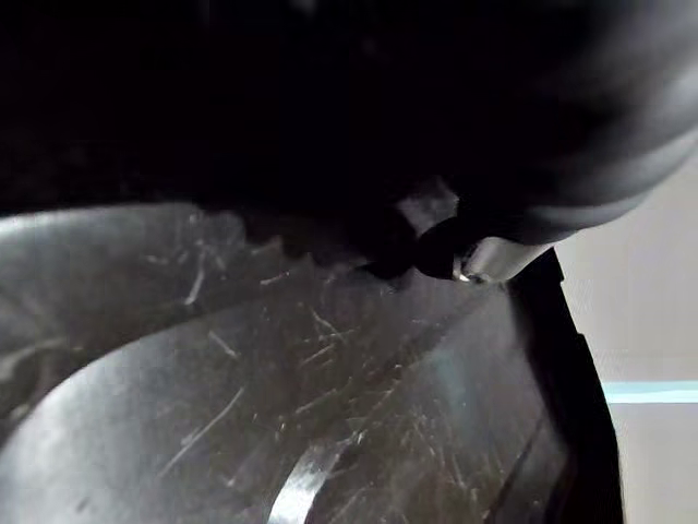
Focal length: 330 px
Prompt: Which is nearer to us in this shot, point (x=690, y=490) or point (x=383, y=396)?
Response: Going with point (x=383, y=396).

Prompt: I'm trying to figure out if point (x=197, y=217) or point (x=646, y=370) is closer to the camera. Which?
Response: Point (x=197, y=217) is nearer.

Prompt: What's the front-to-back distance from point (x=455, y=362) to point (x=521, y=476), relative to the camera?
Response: Around 2.2 cm deeper.

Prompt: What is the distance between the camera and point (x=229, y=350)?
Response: I'd estimate 7.0 cm.

